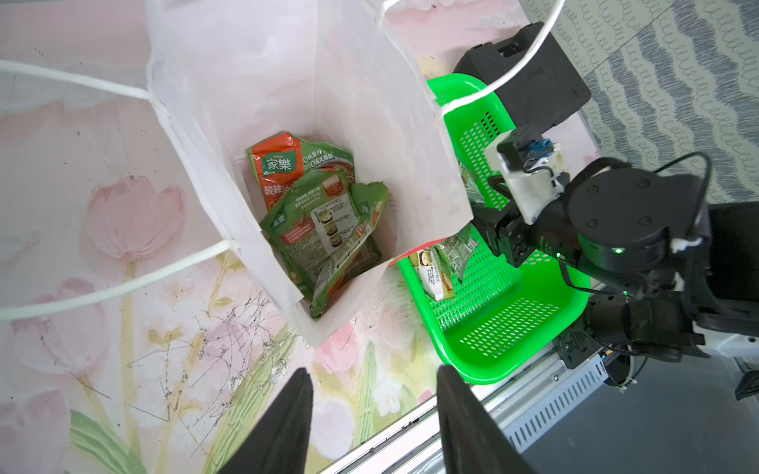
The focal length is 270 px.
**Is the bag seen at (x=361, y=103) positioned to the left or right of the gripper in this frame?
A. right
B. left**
B

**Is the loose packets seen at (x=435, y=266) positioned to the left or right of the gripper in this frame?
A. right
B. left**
A

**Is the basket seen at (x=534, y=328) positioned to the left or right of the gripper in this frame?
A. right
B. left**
A

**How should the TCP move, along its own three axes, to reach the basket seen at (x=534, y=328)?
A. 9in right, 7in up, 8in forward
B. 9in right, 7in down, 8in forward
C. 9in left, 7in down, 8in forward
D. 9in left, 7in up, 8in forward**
B

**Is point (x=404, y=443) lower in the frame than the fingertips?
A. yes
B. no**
A

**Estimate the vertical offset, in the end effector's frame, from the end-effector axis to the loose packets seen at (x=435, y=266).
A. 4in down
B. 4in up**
A

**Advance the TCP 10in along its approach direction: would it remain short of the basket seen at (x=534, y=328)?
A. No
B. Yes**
A

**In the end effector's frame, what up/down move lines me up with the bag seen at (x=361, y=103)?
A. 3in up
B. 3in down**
A

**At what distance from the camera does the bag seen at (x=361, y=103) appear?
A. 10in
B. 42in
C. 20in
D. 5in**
A

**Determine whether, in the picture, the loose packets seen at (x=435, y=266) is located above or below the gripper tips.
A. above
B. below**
A

